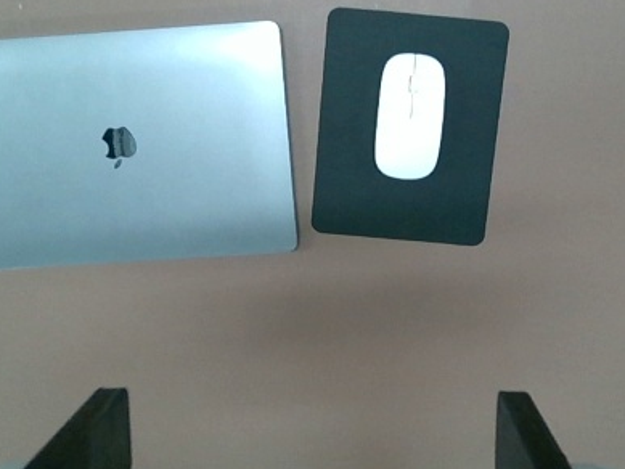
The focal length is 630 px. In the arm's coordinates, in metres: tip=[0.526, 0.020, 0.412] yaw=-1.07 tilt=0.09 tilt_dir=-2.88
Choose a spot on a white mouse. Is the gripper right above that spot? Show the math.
White mouse: at (410, 106)
Spot straight below the gripper: (352, 158)
Error right in the picture ≈ 0.054 m
Error up in the picture ≈ 0.046 m
Picture right, in the arm's axes = (cos(yaw), sin(yaw)) = (cos(-1.07), sin(-1.07)) = (0.480, -0.877)
Picture up, in the arm's axes = (-sin(yaw), cos(yaw)) = (0.877, 0.480)
Move = error right × picture right + error up × picture up = 0.054 × (0.480, -0.877) + 0.046 × (0.877, 0.480) = (0.066, -0.025) m
Goal = tip + move = (0.526, 0.020) + (0.066, -0.025) = (0.592, -0.005) m
Length of the move = √(0.066² + (-0.025)²) = 0.071 m
Lined up (within 0.02 m)? 0.071 ≥ 0.02, so no
